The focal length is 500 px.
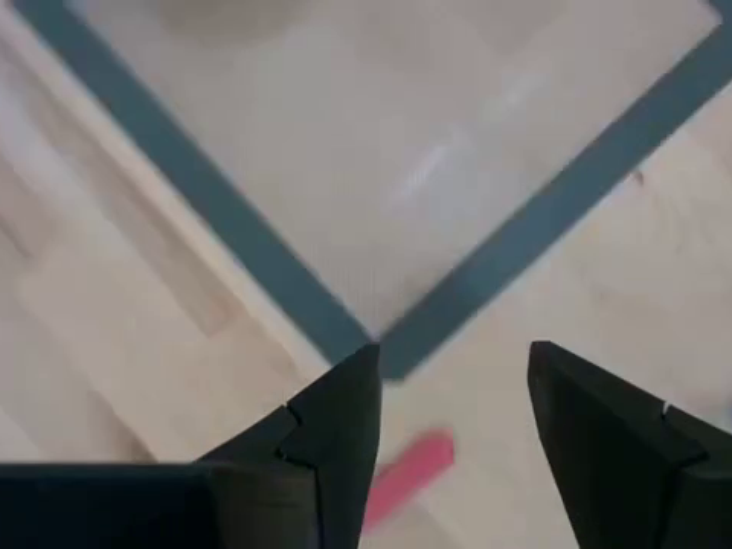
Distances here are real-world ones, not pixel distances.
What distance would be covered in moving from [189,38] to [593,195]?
23.9 centimetres

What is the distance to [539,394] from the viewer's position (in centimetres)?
9.6

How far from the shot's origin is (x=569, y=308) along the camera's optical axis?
260 mm

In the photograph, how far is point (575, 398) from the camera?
0.260ft

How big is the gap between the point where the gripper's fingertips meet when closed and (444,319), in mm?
162

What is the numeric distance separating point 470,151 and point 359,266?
87 millimetres

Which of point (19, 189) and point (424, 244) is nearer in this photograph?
point (424, 244)

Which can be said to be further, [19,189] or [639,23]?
[19,189]

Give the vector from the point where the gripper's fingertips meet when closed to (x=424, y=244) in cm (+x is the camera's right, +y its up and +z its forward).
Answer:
(1.3, 3.5, 16.1)

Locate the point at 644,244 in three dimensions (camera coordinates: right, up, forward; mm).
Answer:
(151, 16, 256)

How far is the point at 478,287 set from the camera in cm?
26.6

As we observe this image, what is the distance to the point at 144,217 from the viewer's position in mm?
286

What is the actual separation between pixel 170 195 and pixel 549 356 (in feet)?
0.808

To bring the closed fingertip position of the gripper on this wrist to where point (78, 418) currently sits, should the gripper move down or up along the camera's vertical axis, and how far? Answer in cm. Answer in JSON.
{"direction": "down", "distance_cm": 6.2}

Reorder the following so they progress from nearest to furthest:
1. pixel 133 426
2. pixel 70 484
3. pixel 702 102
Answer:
pixel 70 484, pixel 702 102, pixel 133 426

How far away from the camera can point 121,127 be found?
11.28 inches

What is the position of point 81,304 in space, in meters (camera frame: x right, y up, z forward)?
(-0.159, -0.017, 0.291)

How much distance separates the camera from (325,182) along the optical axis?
0.275 metres

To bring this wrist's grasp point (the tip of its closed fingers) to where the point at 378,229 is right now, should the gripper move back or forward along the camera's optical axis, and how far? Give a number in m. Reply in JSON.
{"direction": "forward", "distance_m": 0.164}

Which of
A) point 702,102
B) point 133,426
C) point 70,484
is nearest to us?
point 70,484

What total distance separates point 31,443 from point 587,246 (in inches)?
13.05

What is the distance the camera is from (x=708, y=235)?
25.2 cm

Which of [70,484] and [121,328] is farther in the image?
[121,328]

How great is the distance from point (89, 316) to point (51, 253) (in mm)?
41

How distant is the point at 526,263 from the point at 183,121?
205 millimetres

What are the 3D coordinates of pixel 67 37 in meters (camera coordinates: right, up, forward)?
(-0.165, 0.132, 0.288)

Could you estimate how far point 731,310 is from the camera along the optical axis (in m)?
0.251
